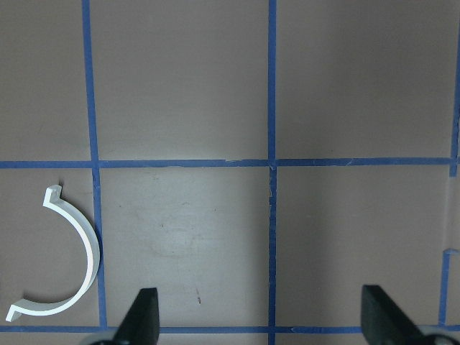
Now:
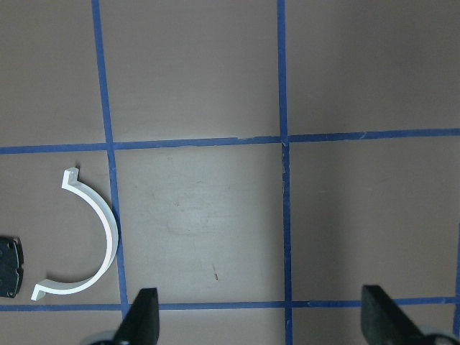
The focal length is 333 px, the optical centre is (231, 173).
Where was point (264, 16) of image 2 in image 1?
[255, 41]
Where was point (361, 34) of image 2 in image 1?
[349, 62]
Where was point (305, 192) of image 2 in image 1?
[292, 217]
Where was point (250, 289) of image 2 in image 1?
[234, 313]
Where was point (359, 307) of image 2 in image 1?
[342, 333]
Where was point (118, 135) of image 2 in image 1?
[104, 153]
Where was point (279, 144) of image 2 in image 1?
[267, 168]
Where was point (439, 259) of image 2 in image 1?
[423, 286]
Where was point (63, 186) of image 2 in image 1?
[45, 204]
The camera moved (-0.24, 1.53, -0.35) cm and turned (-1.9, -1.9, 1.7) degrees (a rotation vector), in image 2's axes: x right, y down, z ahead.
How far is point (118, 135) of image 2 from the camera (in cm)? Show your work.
Match in image 1: (104, 153)
Lens distortion: small
With the camera's turn undone = (104, 153) rotated by (1.9, 1.9, -1.7) degrees = (116, 146)
Disparity in y = 146 - 135 = 11 px
Pixels from centre = 146 - 173 = -27 px
Depth = (focal length * move down - pixels from centre * move ahead) / disparity = (333 * 1.53 - (-27) * (-0.35)) / 11 = (509.49 - 9.45) / 11 = 500.04 / 11 = 45.5 cm
